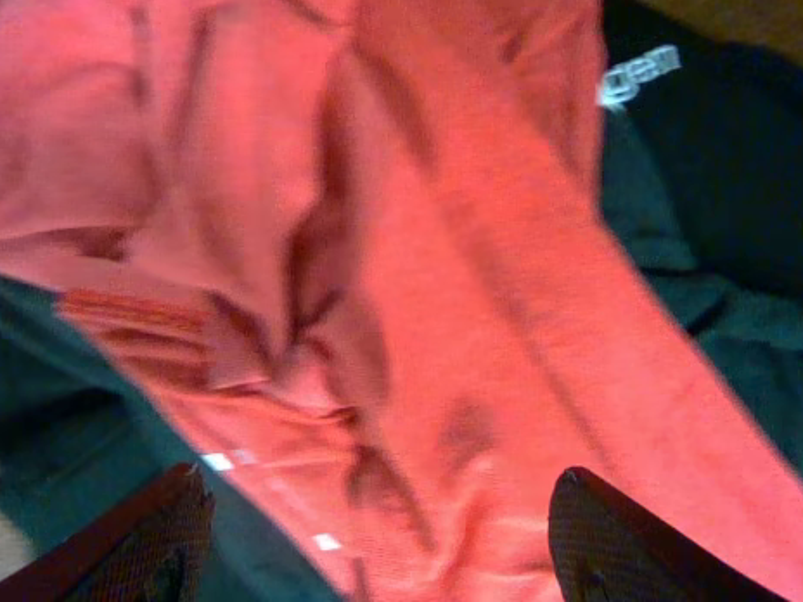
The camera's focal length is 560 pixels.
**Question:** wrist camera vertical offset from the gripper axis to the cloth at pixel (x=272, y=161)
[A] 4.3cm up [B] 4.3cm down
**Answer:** [A]

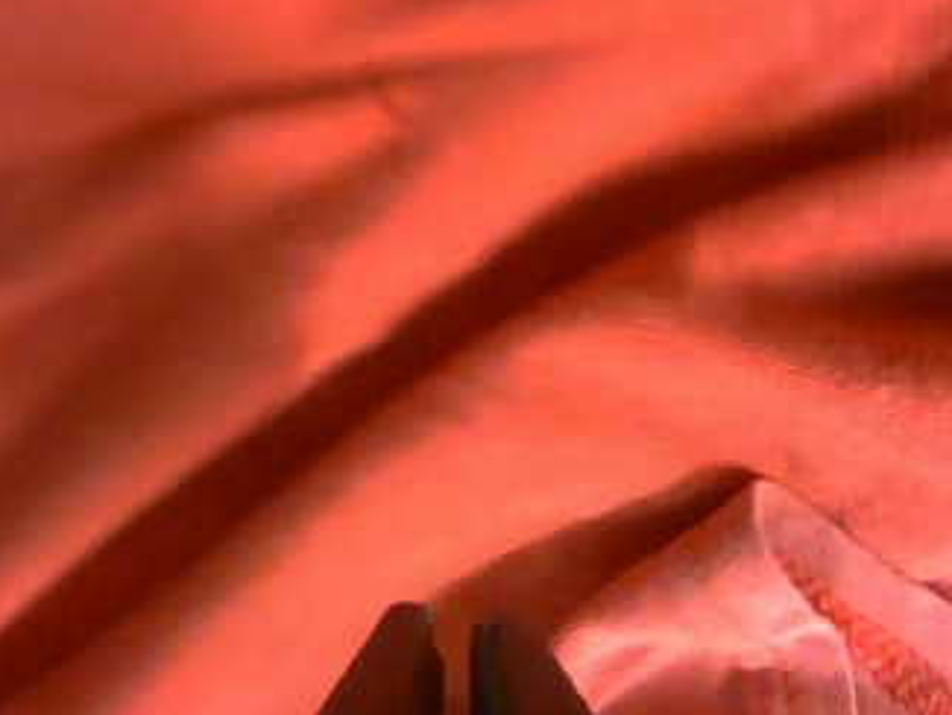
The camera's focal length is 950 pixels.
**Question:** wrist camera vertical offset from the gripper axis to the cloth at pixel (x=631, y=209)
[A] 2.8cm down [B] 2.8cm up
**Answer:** [B]

